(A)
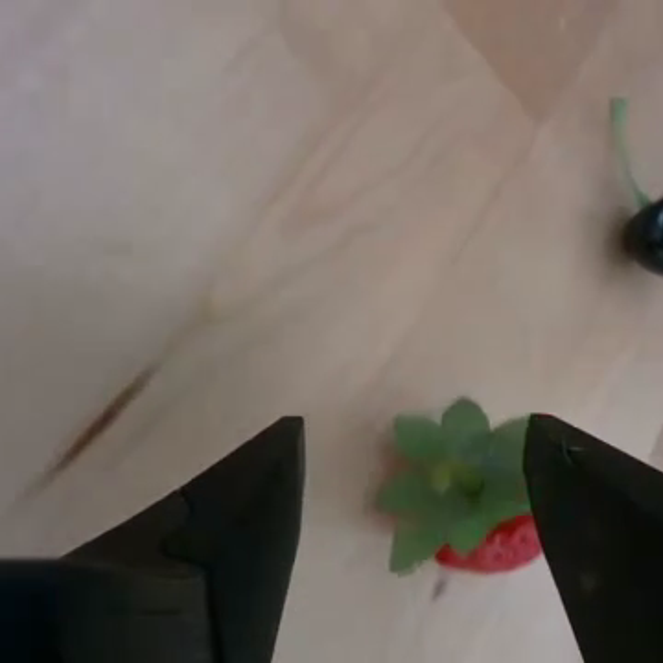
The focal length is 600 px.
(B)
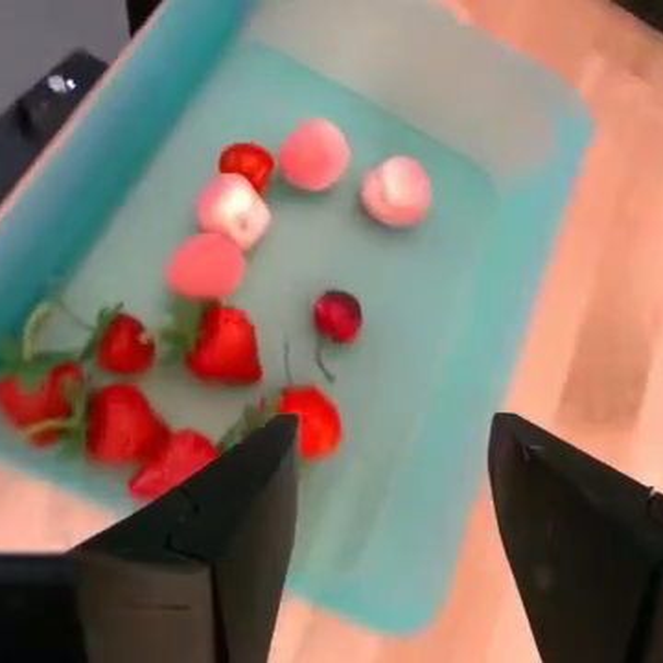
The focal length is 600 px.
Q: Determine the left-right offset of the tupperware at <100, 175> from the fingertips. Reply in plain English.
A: That's 11.0 centimetres left.
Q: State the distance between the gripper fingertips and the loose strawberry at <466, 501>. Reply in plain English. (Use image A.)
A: About 2.5 centimetres from the loose strawberry at <466, 501>.
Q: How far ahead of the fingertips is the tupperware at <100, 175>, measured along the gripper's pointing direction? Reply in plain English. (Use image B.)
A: Something like 15.3 centimetres.
